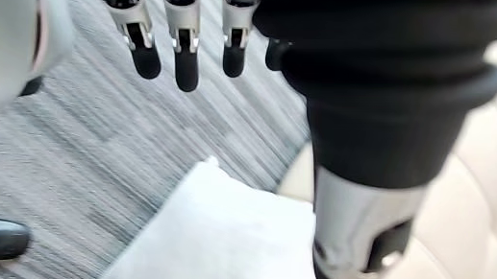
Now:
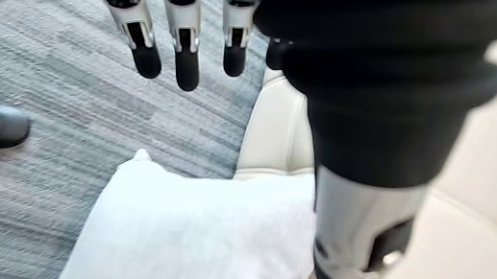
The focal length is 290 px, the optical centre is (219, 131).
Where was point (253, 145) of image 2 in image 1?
[292, 180]
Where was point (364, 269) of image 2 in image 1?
on the gripper
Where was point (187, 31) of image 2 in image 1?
on the gripper
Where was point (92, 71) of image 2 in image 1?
[202, 93]
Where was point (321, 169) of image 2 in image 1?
on the gripper
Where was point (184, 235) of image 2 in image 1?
[262, 218]
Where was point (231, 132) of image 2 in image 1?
[275, 165]
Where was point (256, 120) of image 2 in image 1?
[298, 162]
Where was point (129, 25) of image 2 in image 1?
on the gripper
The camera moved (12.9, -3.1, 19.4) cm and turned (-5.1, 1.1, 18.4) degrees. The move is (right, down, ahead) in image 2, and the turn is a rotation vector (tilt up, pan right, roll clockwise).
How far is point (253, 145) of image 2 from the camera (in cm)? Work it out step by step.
In image 1: (292, 180)
Lens distortion: small
Without the rotation = (292, 180) rotated by (5.1, -1.1, -18.4) degrees = (293, 130)
Disparity in x = 293 − 253 = 40 px
Pixels from centre = 293 − 219 = 74 px
Depth = (focal length × move right − pixels from centre × move ahead) ÷ disparity = (290 × 12.9 − 74 × 19.4) ÷ 40 = (3741 − 1435.6) ÷ 40 = 2305.4 ÷ 40 = 57.6 cm
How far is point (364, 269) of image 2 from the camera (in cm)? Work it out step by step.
In image 1: it moves with the camera, so can't triangulate
Estimated depth ≈ 8.8 cm
